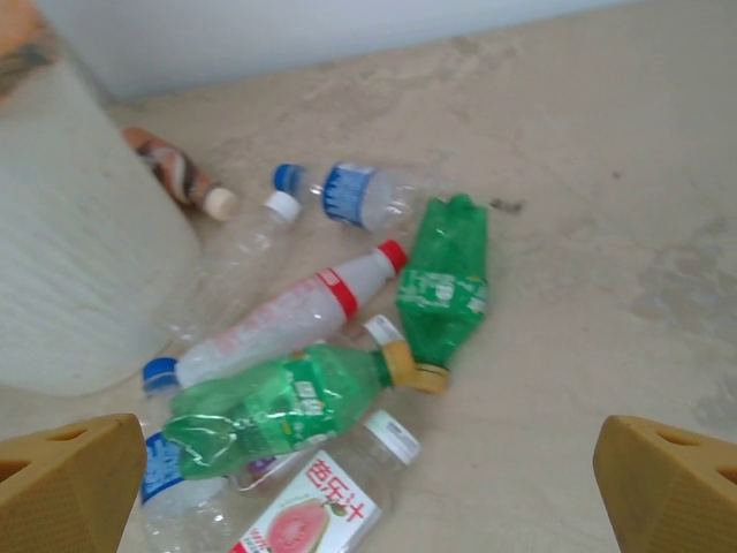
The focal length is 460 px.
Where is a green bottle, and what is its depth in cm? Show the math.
Position in the image: (290, 402)
Opposite edges: (173, 442), (413, 362)
Size in pixels = √((413 − 173)² + (442 − 362)²) = 253 px
Physical size ≈ 15.6 cm
Depth = focal length × physical size ÷ size in pixels = 460 × 15.6 ÷ 253 = 28.4 cm
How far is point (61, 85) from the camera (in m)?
0.29
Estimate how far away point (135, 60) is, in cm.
61.8
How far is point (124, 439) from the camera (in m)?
0.09
